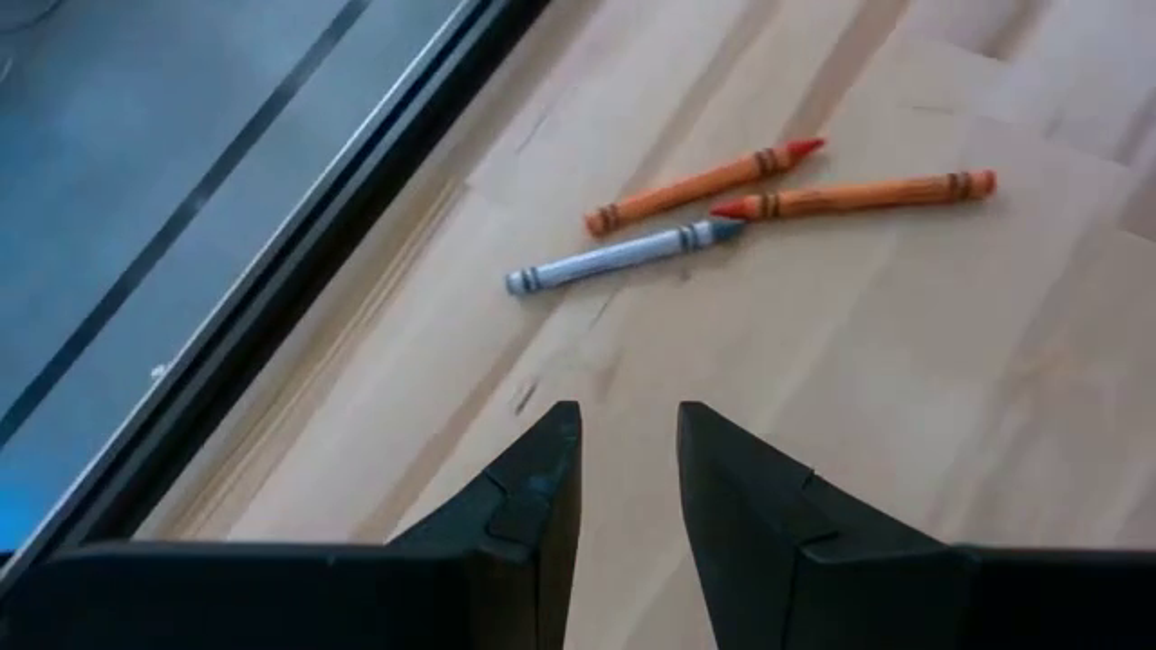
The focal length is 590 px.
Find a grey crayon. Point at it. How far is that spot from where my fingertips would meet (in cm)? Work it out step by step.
Where the fingertips would meet: at (636, 432), depth ≈ 11.0 cm
Grey crayon: at (683, 241), depth ≈ 21.3 cm
Ahead = object depth − fingertip depth = 21.3 − 11.0 = 10.3 cm
Right of the fingertips ≈ 2.7 cm
Down from the fingertips ≈ -5.2 cm
Distance = √(ahead² + right² + down²) = √(10.3² + 2.7² + (-5.2)²) = 11.8 cm
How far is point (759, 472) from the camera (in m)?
0.075
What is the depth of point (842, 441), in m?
0.186
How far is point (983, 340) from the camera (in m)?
0.184
